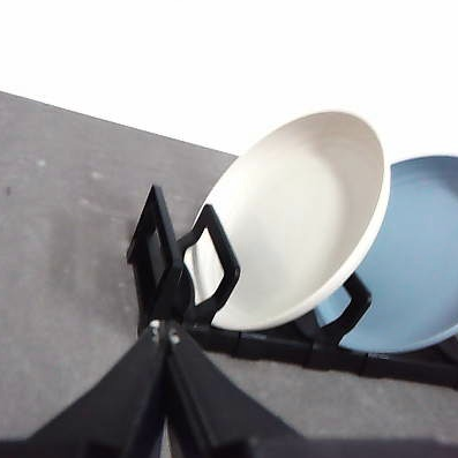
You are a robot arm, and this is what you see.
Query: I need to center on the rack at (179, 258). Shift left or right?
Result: Right.
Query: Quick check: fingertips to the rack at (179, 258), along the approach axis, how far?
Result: 228 millimeters.
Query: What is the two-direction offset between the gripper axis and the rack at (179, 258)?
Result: Right: 11 millimeters and down: 75 millimeters.
